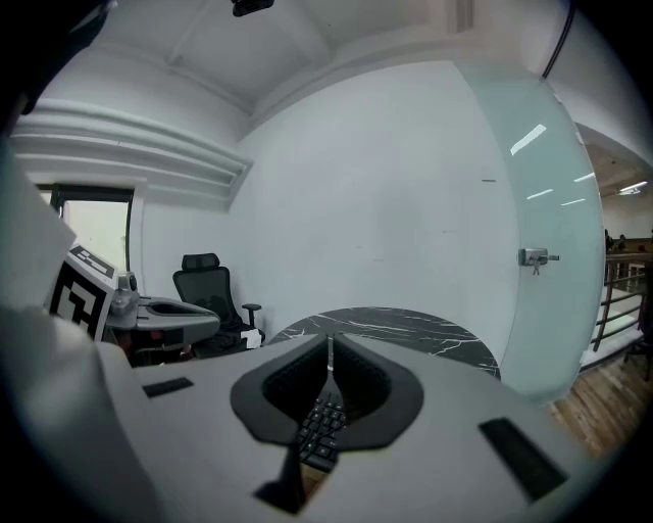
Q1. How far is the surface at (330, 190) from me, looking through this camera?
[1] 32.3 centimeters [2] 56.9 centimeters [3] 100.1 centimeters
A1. [3] 100.1 centimeters

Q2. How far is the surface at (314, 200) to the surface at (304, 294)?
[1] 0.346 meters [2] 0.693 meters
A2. [2] 0.693 meters

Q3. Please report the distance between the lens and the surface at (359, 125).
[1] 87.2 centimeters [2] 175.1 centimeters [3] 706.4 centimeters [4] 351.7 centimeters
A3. [1] 87.2 centimeters

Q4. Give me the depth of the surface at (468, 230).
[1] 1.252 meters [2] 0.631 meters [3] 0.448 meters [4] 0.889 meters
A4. [2] 0.631 meters

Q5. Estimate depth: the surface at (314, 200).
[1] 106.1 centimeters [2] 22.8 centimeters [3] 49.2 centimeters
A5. [1] 106.1 centimeters

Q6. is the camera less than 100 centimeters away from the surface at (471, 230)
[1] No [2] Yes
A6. [2] Yes

